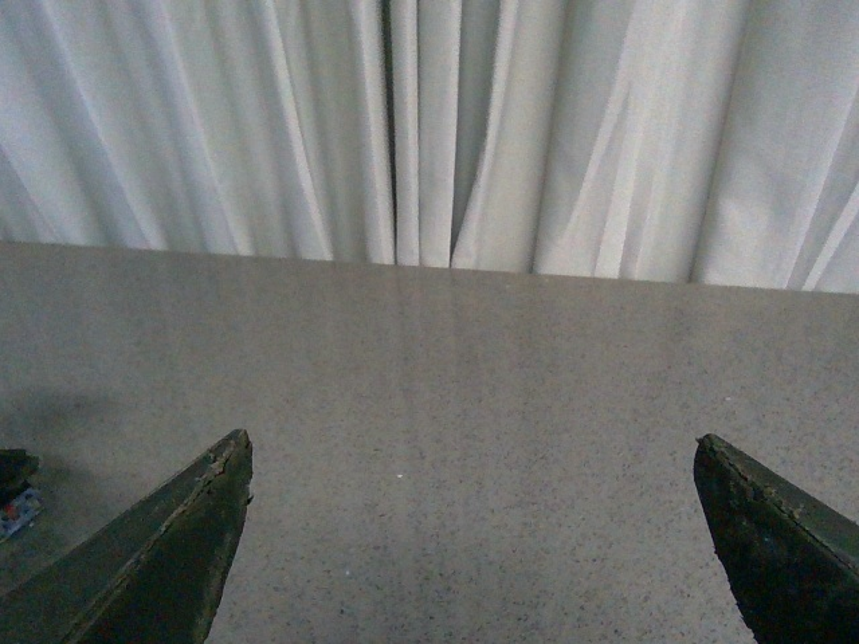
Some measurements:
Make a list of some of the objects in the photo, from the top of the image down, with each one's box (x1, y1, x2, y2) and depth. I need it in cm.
- white curtain: [0, 0, 859, 291]; 55.2 cm
- black and blue object: [0, 449, 43, 542]; 35.3 cm

